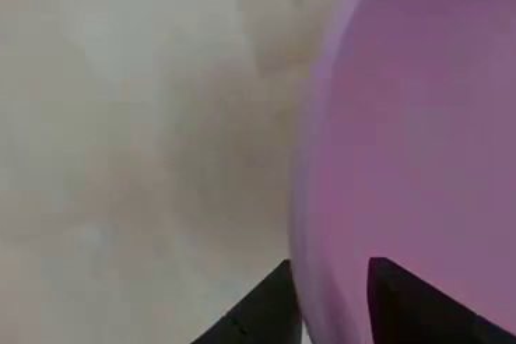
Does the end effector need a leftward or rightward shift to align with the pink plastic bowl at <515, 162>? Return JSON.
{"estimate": "right"}
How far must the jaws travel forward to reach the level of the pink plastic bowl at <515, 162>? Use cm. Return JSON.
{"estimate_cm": 4.0}
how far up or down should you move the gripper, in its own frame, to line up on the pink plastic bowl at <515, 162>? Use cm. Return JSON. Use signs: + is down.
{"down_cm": -1.7}
